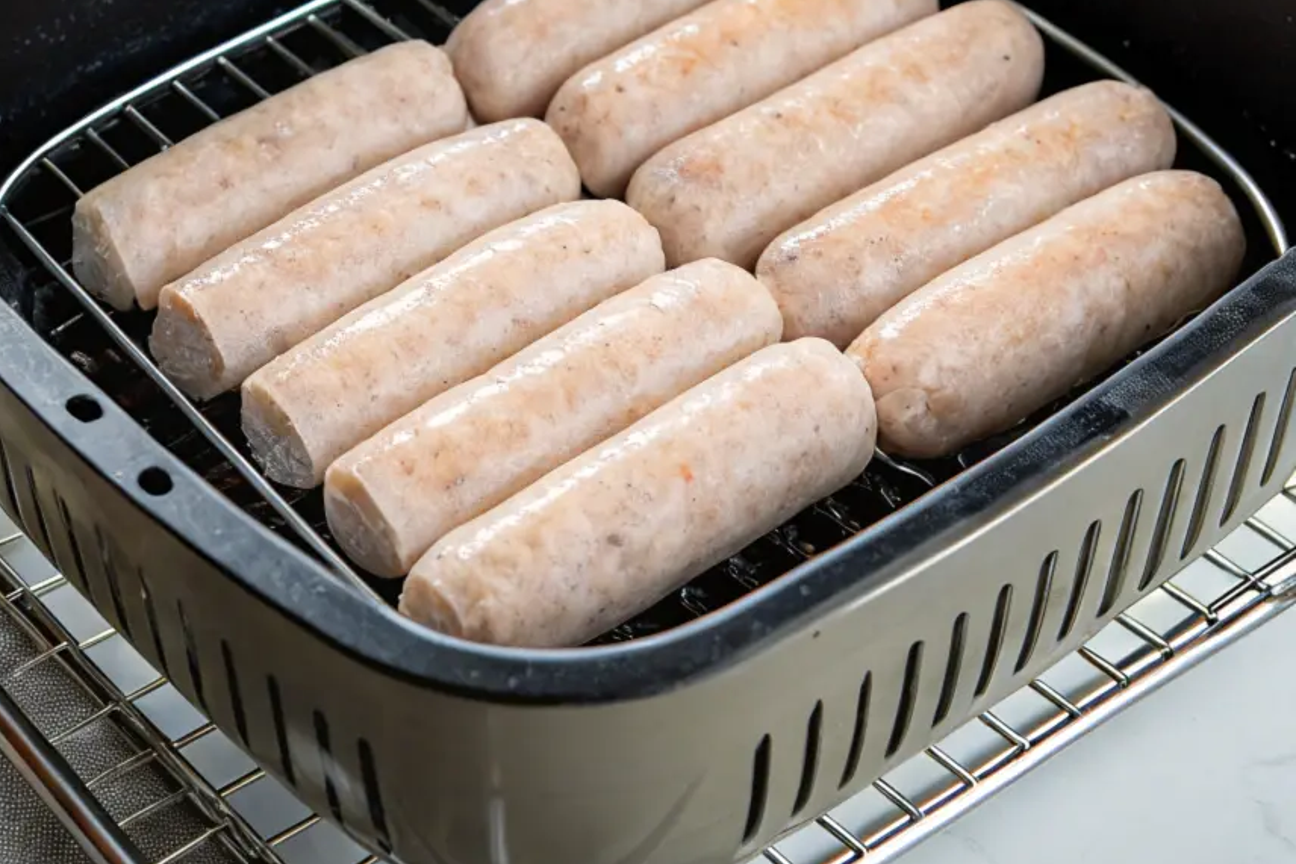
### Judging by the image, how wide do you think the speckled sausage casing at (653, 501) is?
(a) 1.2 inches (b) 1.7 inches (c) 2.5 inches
a

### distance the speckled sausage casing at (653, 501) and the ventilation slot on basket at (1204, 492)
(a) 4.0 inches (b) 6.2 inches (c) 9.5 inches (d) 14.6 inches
a

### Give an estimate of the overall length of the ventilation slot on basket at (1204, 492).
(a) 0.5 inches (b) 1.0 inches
b

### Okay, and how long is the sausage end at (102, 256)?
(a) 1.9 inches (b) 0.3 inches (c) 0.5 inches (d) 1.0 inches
d

